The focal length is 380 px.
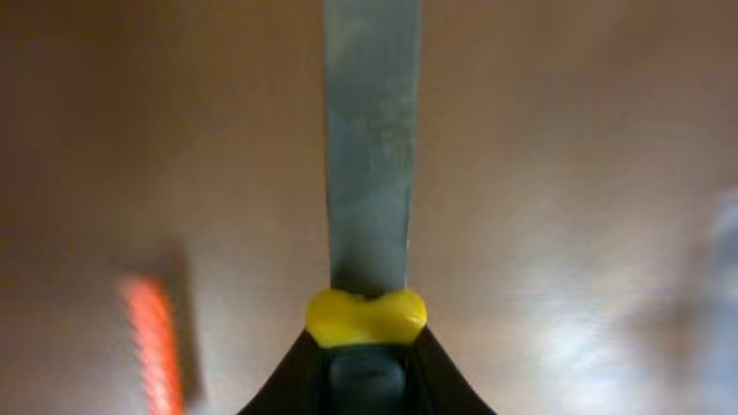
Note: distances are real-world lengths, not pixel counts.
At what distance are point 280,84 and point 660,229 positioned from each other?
0.266m

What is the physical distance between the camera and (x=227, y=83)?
0.228m

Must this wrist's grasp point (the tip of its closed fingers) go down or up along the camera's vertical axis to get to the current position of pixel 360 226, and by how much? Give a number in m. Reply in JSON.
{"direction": "up", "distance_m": 0.030}

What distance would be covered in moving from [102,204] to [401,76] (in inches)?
10.16

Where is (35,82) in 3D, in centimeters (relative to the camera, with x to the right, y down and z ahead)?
(-20.7, -7.8, 22.8)

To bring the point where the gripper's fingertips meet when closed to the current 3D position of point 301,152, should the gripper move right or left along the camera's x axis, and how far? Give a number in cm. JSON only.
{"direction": "left", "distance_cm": 4.3}

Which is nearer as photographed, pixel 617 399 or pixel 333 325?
pixel 333 325

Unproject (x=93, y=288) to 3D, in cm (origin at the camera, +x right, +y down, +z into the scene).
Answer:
(-19.4, 5.6, 25.9)

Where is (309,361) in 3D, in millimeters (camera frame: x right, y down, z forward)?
(-12, 30, 72)

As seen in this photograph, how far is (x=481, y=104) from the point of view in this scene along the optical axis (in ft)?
0.757

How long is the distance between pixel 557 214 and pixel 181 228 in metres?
0.250

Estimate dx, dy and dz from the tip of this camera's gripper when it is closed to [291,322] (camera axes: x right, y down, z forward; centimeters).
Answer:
(-5.5, 4.7, 17.0)

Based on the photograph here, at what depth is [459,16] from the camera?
21.9 centimetres

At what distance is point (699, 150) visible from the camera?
0.237m

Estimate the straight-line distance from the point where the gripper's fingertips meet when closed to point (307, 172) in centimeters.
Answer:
16.1

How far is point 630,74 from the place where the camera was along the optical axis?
0.743 ft

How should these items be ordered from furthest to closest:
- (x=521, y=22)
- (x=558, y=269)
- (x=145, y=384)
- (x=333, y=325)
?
(x=145, y=384) > (x=558, y=269) > (x=521, y=22) > (x=333, y=325)

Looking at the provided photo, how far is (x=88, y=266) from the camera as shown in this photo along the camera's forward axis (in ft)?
0.839

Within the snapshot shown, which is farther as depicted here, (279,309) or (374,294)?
(279,309)

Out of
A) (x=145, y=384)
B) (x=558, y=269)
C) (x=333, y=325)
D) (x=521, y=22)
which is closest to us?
(x=333, y=325)

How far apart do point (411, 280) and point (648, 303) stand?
0.555 feet

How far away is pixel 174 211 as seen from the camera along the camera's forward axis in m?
0.247

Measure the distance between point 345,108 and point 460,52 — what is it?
0.183 metres

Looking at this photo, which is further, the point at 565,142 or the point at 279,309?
the point at 279,309

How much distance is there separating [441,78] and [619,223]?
0.503ft

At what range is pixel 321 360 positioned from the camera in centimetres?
7.8

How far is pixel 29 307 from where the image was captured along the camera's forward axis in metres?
0.263
